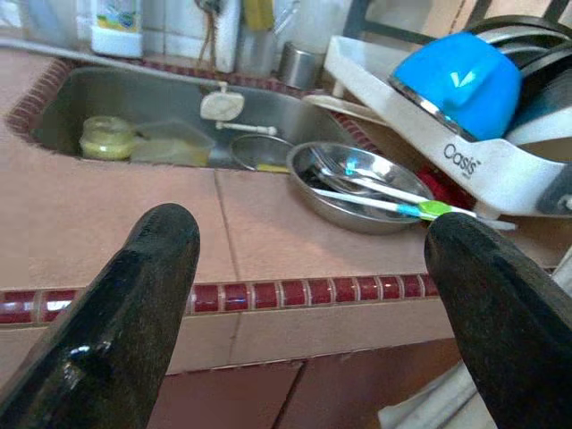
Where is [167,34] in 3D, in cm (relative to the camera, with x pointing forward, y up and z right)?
(63.0, 31.8, -21.4)

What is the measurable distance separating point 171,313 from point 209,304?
0.472 ft

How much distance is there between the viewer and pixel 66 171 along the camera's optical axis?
0.947 feet

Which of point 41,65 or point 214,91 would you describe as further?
point 214,91

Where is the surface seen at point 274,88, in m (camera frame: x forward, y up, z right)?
(0.653, 0.229, -0.025)

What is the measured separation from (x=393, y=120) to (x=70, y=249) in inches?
15.03

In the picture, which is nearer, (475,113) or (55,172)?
(55,172)

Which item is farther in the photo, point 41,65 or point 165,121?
point 165,121

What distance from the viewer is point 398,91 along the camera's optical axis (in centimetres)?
40.5

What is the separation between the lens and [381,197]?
328mm

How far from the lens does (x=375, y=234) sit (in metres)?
0.312

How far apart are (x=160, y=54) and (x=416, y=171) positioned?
485mm

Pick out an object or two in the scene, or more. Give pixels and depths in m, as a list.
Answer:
- shiny round steel bowl (358, 183): 0.351 m

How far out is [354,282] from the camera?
0.848 feet

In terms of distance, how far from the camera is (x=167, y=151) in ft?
1.959

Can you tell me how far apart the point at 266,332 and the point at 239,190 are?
5.20 inches

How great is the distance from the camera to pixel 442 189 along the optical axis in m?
0.365

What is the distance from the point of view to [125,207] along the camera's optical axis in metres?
0.267
